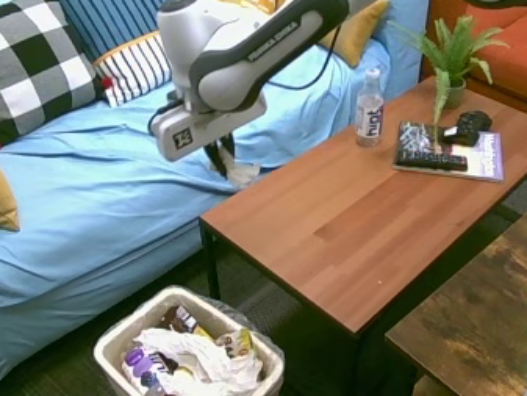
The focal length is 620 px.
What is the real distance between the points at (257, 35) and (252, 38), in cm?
0.9
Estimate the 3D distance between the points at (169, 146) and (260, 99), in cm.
17.8
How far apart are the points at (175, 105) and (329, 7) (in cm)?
34.7
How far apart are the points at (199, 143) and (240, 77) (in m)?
0.243
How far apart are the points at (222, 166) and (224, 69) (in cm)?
31.2
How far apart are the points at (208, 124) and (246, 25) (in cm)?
20.8
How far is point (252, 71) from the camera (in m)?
0.848
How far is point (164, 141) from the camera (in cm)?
101.4
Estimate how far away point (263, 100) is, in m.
1.095
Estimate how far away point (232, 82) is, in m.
0.855
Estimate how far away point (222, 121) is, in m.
1.066
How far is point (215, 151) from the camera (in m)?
1.095
